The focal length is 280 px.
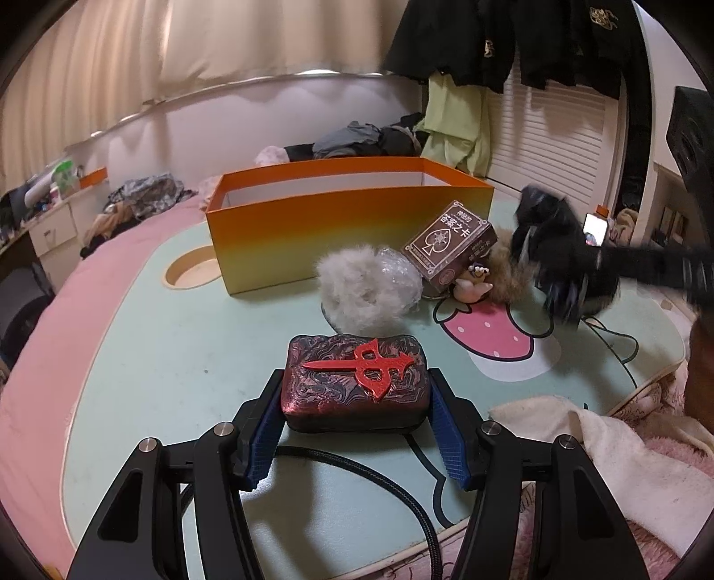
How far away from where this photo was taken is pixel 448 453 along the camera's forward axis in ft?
0.252

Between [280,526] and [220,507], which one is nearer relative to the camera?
[220,507]

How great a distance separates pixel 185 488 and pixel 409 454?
10.2cm

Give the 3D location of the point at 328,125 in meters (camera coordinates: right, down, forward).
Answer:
(-0.149, -0.921, 1.195)

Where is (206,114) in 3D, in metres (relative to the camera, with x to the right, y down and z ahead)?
(-0.744, -0.934, 0.960)

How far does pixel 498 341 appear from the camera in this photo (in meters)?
0.158

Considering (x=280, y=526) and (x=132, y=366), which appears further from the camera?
(x=132, y=366)

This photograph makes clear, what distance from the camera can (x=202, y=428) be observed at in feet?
0.363

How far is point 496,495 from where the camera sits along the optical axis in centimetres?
4.8

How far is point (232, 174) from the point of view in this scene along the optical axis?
0.767ft

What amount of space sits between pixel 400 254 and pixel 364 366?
10.3 cm

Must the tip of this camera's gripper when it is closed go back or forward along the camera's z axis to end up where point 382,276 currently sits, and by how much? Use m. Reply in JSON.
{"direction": "forward", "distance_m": 0.023}

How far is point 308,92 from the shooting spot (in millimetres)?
1061

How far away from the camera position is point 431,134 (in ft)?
3.388

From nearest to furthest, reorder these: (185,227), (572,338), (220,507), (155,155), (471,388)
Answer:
(220,507)
(471,388)
(572,338)
(185,227)
(155,155)

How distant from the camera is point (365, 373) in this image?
0.098 metres

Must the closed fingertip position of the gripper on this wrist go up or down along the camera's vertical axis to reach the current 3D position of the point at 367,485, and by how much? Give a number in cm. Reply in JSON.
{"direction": "down", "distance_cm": 4.0}

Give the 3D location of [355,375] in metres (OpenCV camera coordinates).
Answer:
(-0.001, 0.026, 0.097)

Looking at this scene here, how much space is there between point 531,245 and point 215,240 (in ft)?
0.625

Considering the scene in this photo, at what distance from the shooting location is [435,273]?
0.171 meters

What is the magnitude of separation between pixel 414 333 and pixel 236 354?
107mm

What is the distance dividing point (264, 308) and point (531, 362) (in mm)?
178

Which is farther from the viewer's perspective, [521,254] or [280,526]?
[521,254]

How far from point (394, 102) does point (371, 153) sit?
0.524 meters

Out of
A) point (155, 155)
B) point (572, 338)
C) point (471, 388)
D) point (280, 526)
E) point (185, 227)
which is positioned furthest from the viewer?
point (155, 155)

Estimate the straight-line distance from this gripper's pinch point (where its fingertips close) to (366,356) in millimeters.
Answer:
30

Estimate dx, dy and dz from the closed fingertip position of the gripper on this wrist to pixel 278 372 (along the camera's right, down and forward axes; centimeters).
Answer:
(-3.3, -0.6, -2.1)
